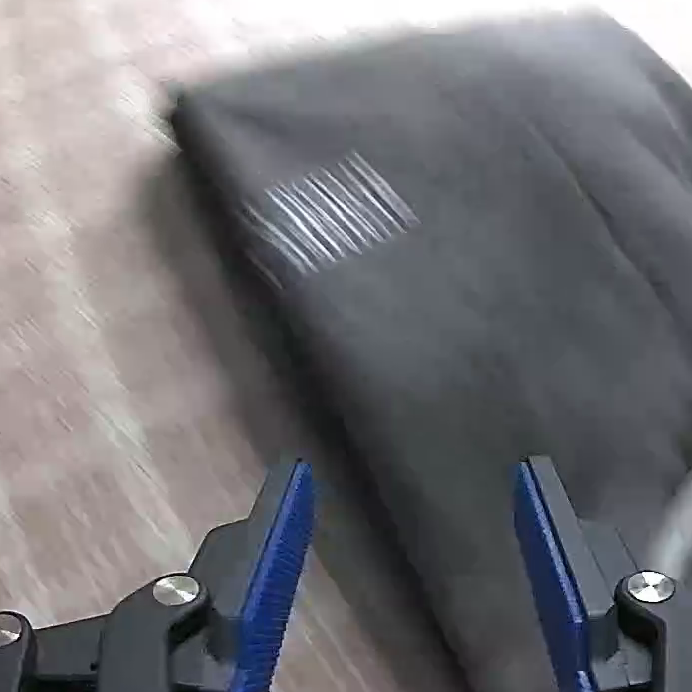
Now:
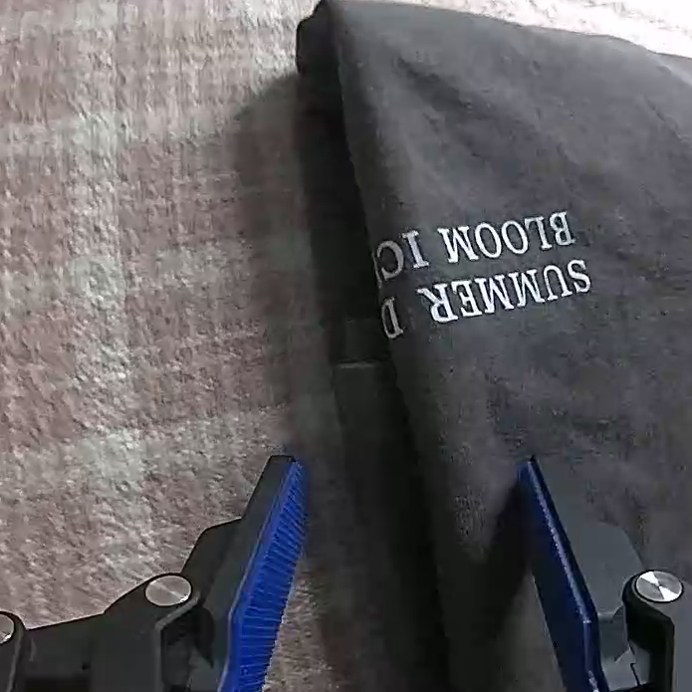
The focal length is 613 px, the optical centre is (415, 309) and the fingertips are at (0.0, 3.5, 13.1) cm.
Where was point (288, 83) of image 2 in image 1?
[174, 156]
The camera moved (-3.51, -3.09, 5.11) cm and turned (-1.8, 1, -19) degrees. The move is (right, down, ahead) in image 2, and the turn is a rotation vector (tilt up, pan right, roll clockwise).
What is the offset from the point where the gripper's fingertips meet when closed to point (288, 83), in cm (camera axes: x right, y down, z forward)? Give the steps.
Match in image 1: (174, 156)
Lens distortion: too large to triangulate
Estimated depth ≈ 15.7 cm
Right of the camera ≈ -3.5 cm
Down from the camera ≈ -6.2 cm
From the fingertips = (right, down, depth) - fingertips = (-3.5, -6.2, 15.7) - (0.0, 3.5, 13.1) = (-3.5, -9.7, 2.6) cm
Between the fingers? no
